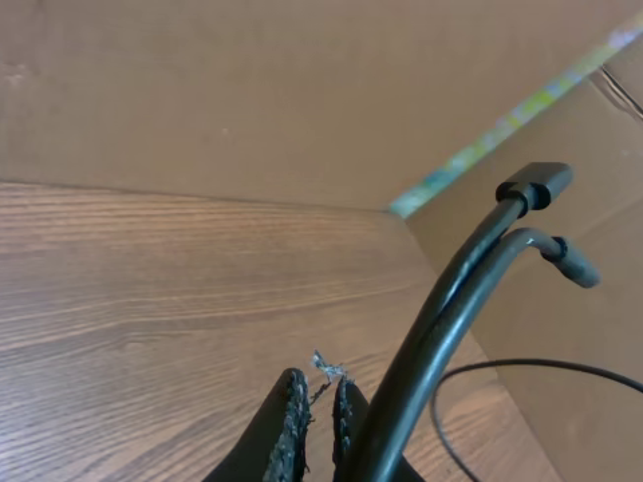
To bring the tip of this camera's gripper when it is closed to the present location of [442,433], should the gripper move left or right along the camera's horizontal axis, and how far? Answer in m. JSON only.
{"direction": "right", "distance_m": 0.169}

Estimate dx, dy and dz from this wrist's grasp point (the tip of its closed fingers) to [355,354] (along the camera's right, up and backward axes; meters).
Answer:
(0.045, -0.116, -0.482)

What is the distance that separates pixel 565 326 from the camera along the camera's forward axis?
0.74 meters

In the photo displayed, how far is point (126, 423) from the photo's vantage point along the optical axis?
344 mm

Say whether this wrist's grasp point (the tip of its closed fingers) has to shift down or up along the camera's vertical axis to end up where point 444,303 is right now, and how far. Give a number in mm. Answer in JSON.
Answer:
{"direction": "up", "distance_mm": 23}

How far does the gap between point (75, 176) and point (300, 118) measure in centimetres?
24.7

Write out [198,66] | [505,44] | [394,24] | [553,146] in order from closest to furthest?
[198,66]
[394,24]
[505,44]
[553,146]

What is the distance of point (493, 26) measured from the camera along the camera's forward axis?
0.52 metres

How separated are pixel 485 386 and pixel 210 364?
536 mm

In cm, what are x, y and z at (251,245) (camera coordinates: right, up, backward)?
(-9.0, -0.6, -56.3)

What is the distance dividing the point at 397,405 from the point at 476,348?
0.83 meters

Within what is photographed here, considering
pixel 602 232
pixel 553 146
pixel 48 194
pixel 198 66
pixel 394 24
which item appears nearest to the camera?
pixel 198 66

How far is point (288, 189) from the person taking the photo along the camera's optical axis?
0.64m

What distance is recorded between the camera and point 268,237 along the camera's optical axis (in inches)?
23.46

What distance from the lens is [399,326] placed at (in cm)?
68.6

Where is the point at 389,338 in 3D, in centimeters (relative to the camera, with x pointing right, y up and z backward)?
(10.1, -14.5, -64.9)

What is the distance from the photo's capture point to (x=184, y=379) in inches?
15.62

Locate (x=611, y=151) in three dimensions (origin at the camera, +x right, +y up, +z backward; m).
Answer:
(0.476, 0.146, -0.703)

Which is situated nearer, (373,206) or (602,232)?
(602,232)

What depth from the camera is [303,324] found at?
0.54m

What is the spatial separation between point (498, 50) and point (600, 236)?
0.36 meters

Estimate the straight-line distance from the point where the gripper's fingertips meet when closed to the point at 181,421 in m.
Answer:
0.33

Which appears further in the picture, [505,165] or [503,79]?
[505,165]

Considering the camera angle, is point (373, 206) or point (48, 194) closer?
point (48, 194)

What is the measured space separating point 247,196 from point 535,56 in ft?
1.52

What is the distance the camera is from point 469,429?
651 millimetres

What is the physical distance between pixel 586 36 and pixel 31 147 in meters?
0.74
